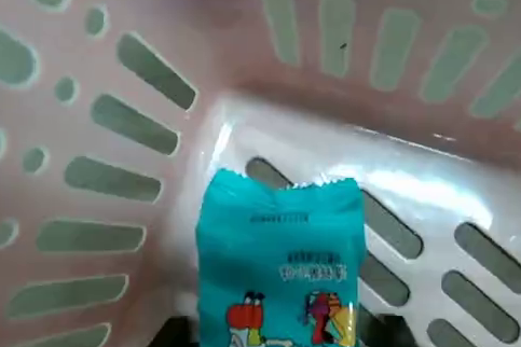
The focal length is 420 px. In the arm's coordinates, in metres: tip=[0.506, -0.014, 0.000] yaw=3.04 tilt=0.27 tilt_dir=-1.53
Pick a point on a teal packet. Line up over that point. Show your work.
Teal packet: pixel (279, 296)
Where the gripper would land: (289, 325)
Gap right in the image ≈ 0.001 m
Gap up in the image ≈ 0.015 m
Image right, in the arm's axes = (cos(yaw), sin(yaw)) = (cos(3.04), sin(3.04)) = (-0.995, 0.101)
Image up, in the arm's axes = (-sin(yaw), cos(yaw)) = (-0.101, -0.995)
Move = gap right × image right + gap up × image up = 0.001 × (-0.995, 0.101) + 0.015 × (-0.101, -0.995) = (-0.003, -0.015) m
Target = tip + move = (0.506, -0.014) + (-0.003, -0.015) = (0.503, -0.029) m
Length of the move = √((-0.003)² + (-0.015)²) = 0.015 m
Lined up before the move (within 0.02 m)? 0.015 < 0.02, so yes
